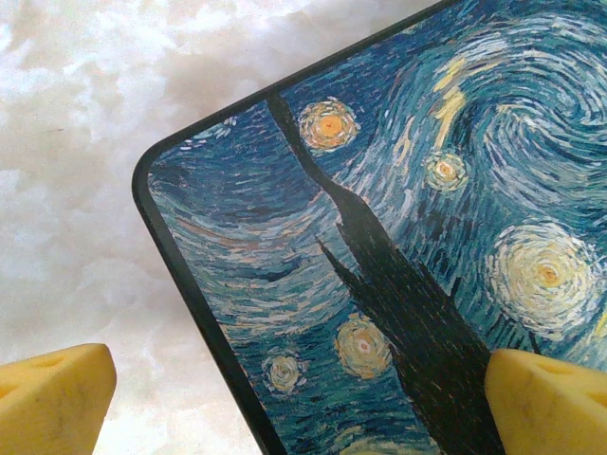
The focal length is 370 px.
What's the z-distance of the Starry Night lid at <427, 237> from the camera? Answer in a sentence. The distance between the lens and the Starry Night lid at <427, 237> is 10.2 cm.
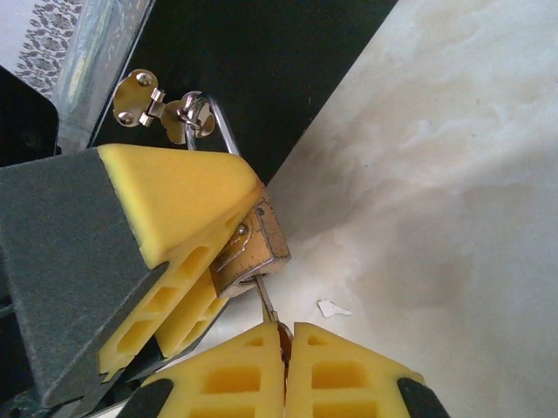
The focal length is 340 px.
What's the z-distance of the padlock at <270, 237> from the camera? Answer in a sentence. The distance between the lens and the padlock at <270, 237> is 9.6 cm.
